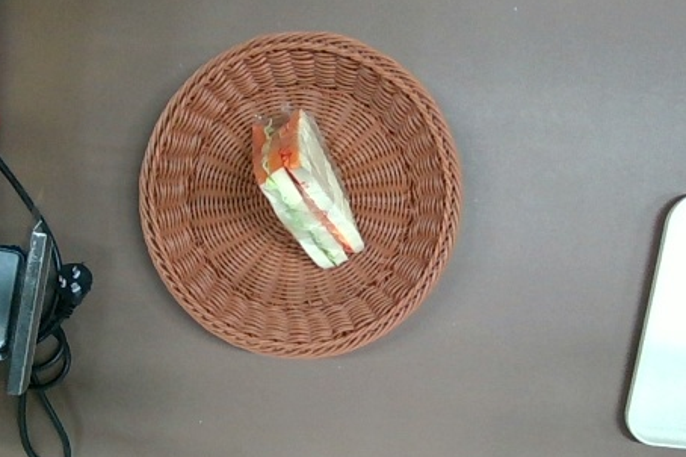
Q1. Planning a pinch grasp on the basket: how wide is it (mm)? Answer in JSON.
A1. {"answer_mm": 290}

